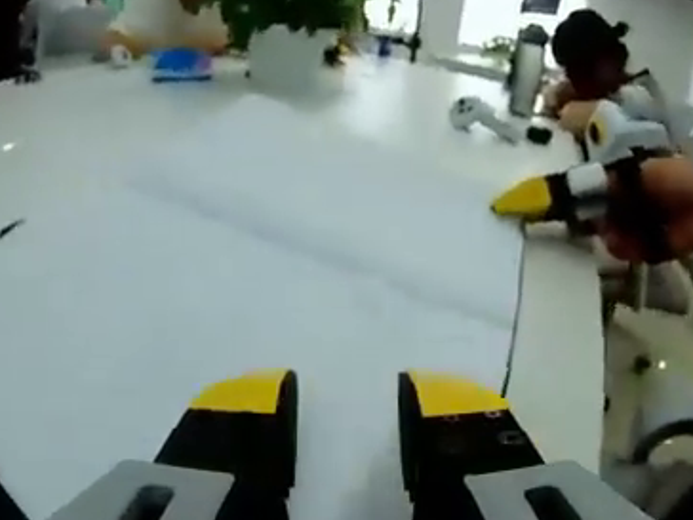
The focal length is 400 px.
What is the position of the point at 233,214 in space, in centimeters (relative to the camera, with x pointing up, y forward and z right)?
(3.1, 27.5, -8.0)

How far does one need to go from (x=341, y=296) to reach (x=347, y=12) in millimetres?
571

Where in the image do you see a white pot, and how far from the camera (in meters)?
(288, 61), 0.667 meters

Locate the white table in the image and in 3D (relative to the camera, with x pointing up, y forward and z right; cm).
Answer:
(56, 168), at (7.6, 30.0, -27.3)

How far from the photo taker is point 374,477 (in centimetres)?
13.2

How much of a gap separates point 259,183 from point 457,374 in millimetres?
224

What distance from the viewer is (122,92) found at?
22.80 inches

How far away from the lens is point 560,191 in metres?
0.289

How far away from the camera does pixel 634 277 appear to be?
91.2 cm

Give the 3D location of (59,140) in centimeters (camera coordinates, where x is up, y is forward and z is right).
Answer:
(12.5, 36.0, -32.8)

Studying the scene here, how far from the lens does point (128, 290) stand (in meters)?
0.192

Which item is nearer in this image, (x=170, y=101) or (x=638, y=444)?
(x=638, y=444)

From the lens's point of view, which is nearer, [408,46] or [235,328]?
[235,328]

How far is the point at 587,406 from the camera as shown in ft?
0.549

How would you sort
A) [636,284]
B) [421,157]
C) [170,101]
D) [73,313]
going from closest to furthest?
[73,313], [421,157], [170,101], [636,284]

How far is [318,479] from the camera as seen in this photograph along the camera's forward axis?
128 mm

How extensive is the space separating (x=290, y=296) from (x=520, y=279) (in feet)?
0.519

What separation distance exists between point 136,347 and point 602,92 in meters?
1.045

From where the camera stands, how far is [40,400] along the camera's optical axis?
0.406 feet
